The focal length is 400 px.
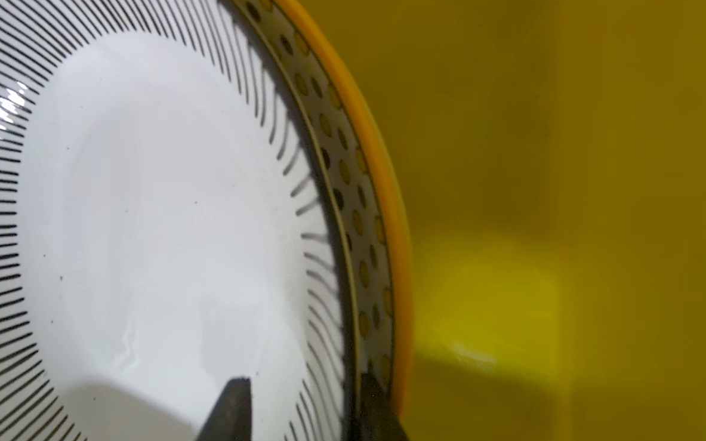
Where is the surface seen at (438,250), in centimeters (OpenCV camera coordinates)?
(2.6, 0.8, 13.6)

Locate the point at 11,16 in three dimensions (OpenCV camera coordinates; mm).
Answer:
(-120, -67, 120)

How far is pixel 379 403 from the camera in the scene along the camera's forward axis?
8.7cm

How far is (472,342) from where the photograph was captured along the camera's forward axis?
138 millimetres

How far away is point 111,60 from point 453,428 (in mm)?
165

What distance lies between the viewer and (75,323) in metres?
0.171

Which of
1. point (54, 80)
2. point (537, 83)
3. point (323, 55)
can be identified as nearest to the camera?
point (323, 55)

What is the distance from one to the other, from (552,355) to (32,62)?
0.201m

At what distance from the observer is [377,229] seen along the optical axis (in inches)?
3.12

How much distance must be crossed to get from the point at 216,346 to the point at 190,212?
0.045 meters

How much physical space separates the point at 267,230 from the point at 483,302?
0.070 m

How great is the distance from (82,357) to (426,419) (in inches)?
5.70

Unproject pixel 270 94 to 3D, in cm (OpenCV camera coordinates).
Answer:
(-1.8, -2.6, 8.4)

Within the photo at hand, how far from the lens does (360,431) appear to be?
8.3 cm

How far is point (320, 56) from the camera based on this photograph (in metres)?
0.077

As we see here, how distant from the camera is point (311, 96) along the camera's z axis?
0.256 ft

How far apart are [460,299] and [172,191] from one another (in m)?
0.102

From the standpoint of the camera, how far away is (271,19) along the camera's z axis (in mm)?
78

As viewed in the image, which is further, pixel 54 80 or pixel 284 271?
pixel 54 80

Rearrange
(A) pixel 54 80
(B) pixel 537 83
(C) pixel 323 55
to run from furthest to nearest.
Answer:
(A) pixel 54 80 > (B) pixel 537 83 > (C) pixel 323 55

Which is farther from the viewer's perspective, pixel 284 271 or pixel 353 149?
pixel 284 271

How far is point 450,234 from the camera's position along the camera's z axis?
0.133 metres
